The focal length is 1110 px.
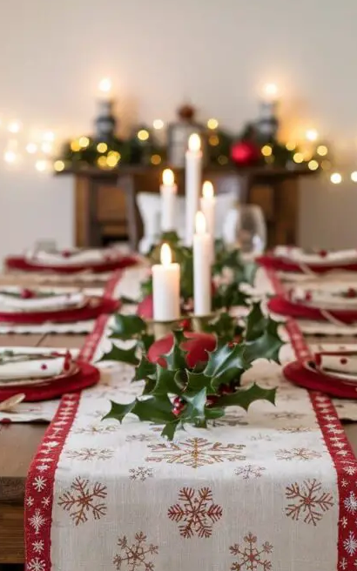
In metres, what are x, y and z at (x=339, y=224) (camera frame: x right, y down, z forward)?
(0.66, -0.25, 4.61)

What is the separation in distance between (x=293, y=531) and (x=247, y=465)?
0.31ft

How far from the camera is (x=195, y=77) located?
14.6ft

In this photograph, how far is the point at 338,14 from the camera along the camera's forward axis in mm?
4411

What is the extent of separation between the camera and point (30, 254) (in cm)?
313

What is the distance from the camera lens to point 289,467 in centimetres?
131

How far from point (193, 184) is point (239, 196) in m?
1.55

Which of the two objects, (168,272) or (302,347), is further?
(302,347)

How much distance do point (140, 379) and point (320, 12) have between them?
3.22m

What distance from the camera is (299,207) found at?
15.1ft

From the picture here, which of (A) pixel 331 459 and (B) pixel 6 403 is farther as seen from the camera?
(B) pixel 6 403

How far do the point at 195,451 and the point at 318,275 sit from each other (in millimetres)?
1583

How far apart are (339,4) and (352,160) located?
24.0 inches

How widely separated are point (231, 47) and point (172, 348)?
10.3ft

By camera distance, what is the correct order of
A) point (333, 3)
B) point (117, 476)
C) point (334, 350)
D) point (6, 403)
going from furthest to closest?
point (333, 3)
point (334, 350)
point (6, 403)
point (117, 476)

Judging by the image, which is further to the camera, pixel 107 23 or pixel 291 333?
pixel 107 23

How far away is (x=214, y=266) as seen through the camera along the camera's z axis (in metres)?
2.37

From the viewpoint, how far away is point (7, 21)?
4.42m

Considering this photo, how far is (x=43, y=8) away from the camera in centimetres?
442

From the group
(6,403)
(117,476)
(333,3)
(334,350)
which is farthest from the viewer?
(333,3)

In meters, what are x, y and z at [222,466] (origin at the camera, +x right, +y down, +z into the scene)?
(0.05, 0.21, 1.31)

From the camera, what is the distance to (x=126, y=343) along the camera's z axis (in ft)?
6.78

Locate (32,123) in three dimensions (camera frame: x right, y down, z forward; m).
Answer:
(-0.58, -0.65, 4.49)
